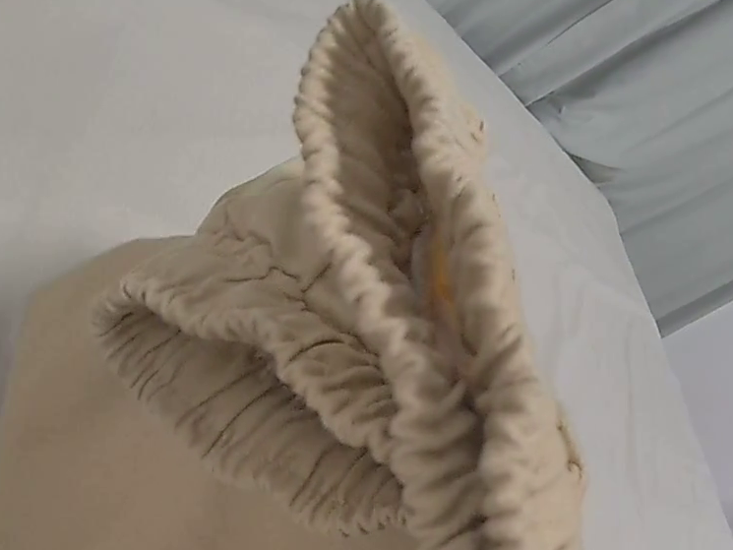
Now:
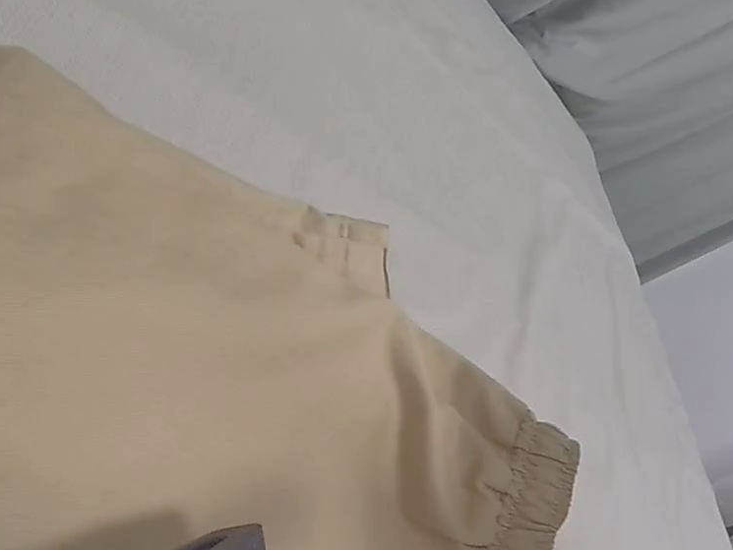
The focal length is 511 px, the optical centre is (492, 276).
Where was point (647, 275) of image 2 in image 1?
[670, 329]
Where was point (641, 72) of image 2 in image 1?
[655, 139]
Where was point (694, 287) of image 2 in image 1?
[719, 335]
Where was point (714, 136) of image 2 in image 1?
[730, 192]
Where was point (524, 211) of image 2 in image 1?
[544, 312]
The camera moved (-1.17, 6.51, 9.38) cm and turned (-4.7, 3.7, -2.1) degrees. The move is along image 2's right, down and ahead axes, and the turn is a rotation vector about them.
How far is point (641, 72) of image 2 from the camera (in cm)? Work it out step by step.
In image 1: (655, 139)
Lens distortion: too large to triangulate
Depth by eye ~ 134.3 cm
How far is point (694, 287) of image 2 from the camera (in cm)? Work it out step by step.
In image 1: (719, 335)
Lens distortion: too large to triangulate
Depth by eye ~ 201.8 cm
